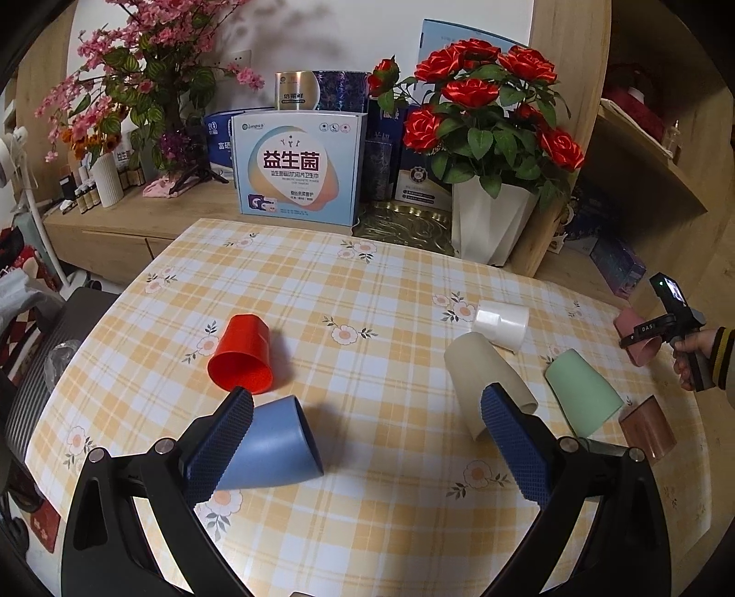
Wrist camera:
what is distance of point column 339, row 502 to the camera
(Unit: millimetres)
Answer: 199 millimetres
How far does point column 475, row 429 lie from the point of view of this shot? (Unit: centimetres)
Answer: 22.8 centimetres
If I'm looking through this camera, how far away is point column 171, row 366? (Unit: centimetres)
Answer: 26.9 centimetres
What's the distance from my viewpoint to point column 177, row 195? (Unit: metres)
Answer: 0.673 metres
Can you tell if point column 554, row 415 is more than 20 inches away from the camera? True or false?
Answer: false
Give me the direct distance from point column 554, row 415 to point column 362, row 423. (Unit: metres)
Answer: 0.237 metres
